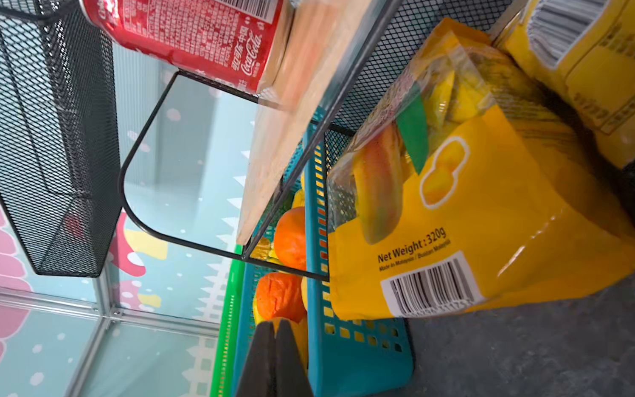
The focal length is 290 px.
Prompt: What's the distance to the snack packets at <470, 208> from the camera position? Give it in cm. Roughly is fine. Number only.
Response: 13

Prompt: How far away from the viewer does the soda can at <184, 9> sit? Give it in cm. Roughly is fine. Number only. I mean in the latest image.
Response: 14

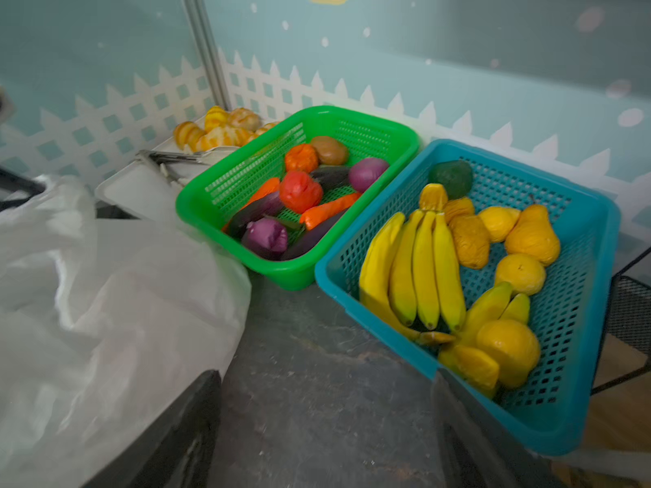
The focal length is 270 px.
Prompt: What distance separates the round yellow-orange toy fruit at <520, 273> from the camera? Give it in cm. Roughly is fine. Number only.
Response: 37

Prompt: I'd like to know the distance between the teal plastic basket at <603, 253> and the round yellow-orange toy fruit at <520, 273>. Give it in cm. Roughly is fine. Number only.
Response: 8

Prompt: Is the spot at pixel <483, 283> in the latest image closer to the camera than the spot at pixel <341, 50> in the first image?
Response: No

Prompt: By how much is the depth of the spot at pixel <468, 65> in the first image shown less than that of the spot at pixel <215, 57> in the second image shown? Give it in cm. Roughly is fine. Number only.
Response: 53

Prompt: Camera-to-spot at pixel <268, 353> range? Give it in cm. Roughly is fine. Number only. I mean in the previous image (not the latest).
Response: 8

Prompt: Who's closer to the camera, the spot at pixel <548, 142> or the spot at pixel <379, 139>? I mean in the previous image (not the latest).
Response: spot at pixel <548, 142>

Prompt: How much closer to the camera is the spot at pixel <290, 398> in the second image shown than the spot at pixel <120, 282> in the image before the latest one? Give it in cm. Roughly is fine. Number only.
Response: 41

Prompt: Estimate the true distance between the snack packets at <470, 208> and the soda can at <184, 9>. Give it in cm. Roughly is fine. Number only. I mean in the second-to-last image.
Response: 17

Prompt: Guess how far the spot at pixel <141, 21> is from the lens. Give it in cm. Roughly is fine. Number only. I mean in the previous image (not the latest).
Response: 14

